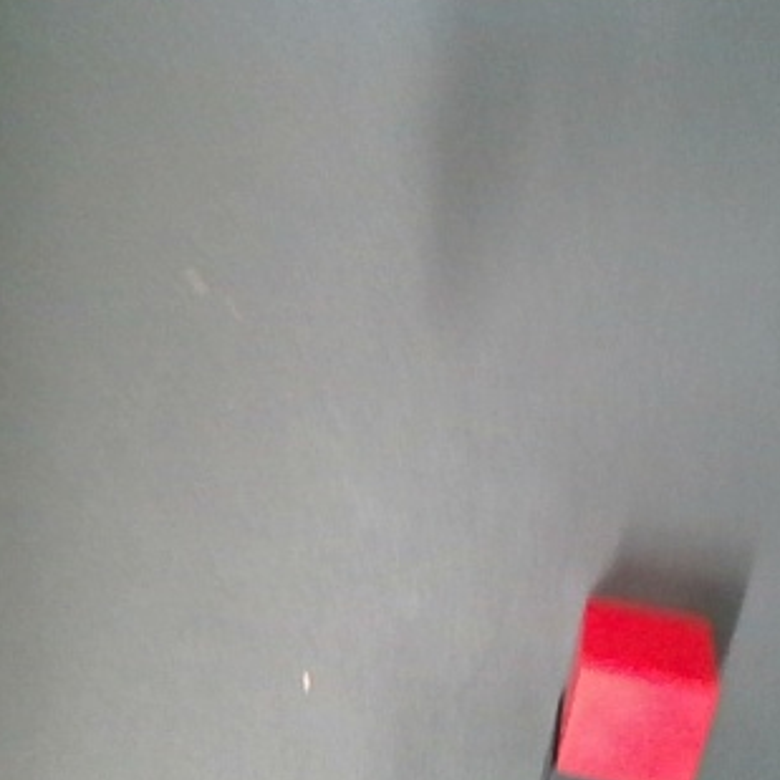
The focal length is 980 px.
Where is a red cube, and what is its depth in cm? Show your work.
Pixel: (644, 687)
Edges: (570, 684), (713, 716)
Apparent size = √((713 − 570)² + (716 − 684)²) = 147 px
Physical size ≈ 3.6 cm
Depth = focal length × physical size ÷ apparent size = 980 × 3.6 ÷ 147 = 24.0 cm
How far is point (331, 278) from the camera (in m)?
0.264
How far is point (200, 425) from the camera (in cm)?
28.9
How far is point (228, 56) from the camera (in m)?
0.250
